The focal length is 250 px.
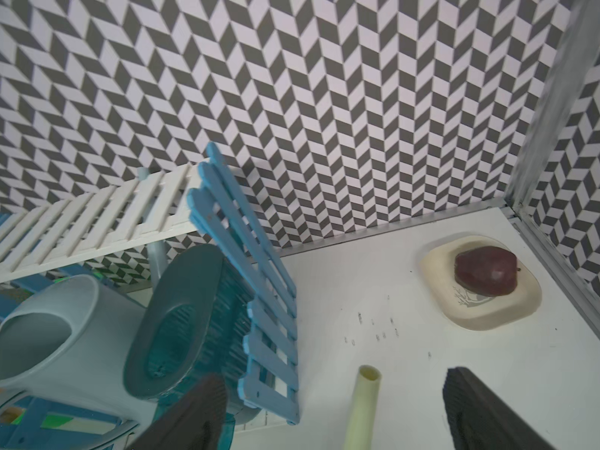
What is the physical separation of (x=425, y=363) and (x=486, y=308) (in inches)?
4.98

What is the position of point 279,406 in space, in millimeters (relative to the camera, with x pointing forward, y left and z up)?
(292, 24, -199)

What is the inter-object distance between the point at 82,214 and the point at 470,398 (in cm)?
37.0

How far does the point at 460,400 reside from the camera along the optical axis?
0.074 metres

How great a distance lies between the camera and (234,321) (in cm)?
29.4

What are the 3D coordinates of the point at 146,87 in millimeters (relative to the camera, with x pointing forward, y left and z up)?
(347, 204, 171)

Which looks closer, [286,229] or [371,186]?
[371,186]

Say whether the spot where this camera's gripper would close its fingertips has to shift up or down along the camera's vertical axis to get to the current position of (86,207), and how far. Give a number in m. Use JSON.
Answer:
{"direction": "up", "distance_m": 0.071}

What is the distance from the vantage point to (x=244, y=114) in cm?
37.9

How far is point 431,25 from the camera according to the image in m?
0.313

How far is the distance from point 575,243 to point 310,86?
0.491 metres

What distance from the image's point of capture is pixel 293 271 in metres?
0.519

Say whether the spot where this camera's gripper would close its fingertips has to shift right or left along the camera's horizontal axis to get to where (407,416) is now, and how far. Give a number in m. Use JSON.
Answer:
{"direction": "right", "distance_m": 0.137}

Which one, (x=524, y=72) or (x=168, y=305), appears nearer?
(x=168, y=305)

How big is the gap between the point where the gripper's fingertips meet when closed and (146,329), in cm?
25.5

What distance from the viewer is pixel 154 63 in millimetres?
329

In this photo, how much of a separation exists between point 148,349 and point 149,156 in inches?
10.95

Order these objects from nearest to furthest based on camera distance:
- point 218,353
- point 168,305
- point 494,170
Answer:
point 218,353 < point 168,305 < point 494,170

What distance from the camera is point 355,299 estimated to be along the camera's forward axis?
44.4 cm

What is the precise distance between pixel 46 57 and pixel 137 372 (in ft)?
1.177

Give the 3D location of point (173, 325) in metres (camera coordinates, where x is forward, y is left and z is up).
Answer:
(0.288, 0.142, -0.107)

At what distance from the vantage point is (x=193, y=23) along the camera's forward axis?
0.305 m

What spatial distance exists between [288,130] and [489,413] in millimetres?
389

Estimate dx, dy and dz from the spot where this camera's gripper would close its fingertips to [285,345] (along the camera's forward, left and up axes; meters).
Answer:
(0.272, 0.023, -0.112)

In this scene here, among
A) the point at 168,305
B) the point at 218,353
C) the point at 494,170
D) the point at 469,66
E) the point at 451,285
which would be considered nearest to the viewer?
the point at 218,353

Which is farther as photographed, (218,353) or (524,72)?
(524,72)

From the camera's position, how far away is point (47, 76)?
33.0 cm
